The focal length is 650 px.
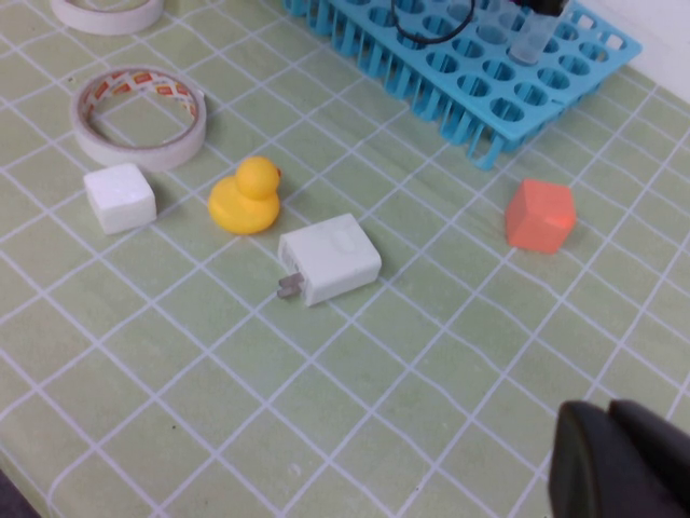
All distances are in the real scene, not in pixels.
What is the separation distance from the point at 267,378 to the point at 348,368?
51 mm

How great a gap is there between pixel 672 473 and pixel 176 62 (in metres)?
0.516

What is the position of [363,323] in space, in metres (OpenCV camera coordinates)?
(0.018, 0.036, 0.427)

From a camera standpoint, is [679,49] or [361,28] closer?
[361,28]

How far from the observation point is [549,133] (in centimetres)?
57.2

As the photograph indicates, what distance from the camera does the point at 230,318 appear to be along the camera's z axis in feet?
1.346

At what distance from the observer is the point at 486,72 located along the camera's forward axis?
0.535 metres

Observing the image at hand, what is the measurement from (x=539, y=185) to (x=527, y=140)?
0.312 ft

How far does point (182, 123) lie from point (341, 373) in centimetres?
23.2

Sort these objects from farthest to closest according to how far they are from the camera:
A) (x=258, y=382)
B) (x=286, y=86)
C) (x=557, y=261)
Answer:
(x=286, y=86) → (x=557, y=261) → (x=258, y=382)

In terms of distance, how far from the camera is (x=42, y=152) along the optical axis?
1.498ft

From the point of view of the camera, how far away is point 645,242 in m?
0.519

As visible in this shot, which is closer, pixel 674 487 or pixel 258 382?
pixel 674 487

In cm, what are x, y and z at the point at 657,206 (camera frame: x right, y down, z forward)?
(26.6, -5.1, 54.5)

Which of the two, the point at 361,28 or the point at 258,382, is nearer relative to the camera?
the point at 258,382

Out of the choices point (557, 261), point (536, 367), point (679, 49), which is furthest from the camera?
point (679, 49)

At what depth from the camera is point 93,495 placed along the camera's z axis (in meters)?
0.339

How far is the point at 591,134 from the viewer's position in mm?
582

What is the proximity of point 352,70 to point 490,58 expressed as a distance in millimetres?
117

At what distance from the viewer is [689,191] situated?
1.848 feet

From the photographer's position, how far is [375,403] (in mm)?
397

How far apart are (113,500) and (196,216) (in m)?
0.192

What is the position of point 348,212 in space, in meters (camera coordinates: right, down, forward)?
(0.009, -0.041, 0.478)
